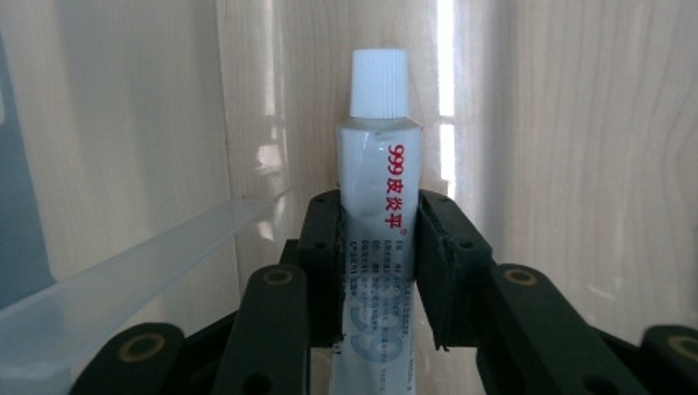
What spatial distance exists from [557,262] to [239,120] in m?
0.121

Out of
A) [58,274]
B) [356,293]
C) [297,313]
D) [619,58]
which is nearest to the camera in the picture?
[297,313]

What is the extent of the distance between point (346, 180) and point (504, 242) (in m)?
0.069

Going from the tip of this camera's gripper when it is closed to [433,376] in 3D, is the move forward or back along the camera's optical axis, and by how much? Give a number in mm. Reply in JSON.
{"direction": "forward", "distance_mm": 24}

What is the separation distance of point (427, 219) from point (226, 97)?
78mm

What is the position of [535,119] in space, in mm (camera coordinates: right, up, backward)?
(61, 25, -116)

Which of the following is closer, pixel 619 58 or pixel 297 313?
pixel 297 313

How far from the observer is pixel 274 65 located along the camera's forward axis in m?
0.116

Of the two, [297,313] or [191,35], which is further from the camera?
[191,35]

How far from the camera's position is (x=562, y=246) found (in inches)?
4.89

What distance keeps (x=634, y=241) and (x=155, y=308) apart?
0.175m

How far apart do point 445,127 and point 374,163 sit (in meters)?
0.045

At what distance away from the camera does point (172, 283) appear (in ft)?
0.433

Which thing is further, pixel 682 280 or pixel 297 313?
pixel 682 280

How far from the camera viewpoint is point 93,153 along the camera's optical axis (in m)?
0.124

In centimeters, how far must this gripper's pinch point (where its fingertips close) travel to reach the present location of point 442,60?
5.5

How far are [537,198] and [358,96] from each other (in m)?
0.076

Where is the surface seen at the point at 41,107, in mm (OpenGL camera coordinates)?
(-105, 31, -122)

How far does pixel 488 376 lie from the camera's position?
2.70 inches

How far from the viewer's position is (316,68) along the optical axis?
0.380ft

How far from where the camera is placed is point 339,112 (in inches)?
4.66

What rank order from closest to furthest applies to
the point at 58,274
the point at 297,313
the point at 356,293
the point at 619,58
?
the point at 297,313 → the point at 356,293 → the point at 619,58 → the point at 58,274

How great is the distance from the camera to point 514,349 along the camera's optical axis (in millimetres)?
58

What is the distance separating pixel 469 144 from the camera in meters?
0.119

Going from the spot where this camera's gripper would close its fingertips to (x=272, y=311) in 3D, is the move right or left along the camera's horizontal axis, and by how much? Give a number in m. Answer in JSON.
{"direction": "left", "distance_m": 0.022}

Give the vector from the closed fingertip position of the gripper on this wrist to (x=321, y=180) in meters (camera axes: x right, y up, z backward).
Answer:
(-0.018, 0.012, -0.011)

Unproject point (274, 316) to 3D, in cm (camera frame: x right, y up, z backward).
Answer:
(-1.3, -2.0, -6.0)
